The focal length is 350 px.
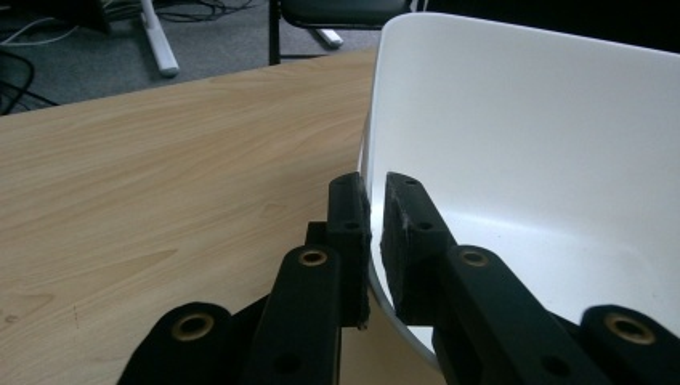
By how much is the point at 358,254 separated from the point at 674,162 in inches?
9.66

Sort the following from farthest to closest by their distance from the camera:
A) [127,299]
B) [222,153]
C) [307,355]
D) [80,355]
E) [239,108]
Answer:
[239,108] → [222,153] → [127,299] → [80,355] → [307,355]

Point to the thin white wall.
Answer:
[372, 241]

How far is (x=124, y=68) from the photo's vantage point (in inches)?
54.50

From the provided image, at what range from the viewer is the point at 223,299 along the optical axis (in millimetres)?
222

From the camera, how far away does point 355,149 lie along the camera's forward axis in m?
0.327

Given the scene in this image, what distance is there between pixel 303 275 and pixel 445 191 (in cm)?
18.8

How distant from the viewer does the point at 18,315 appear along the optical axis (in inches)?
8.03

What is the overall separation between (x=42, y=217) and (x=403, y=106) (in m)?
0.262

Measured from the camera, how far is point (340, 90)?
1.264ft

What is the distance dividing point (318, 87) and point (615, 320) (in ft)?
1.191

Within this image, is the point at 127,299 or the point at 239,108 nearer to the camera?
the point at 127,299

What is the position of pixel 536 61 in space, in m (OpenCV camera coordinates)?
(0.111, -0.074, 0.195)

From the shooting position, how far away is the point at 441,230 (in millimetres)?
75

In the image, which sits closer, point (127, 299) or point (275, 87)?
point (127, 299)

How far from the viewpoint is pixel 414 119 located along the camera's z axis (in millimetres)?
210

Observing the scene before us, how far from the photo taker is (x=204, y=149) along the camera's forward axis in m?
0.306

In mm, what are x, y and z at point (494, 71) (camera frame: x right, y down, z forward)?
(89, -70, 198)
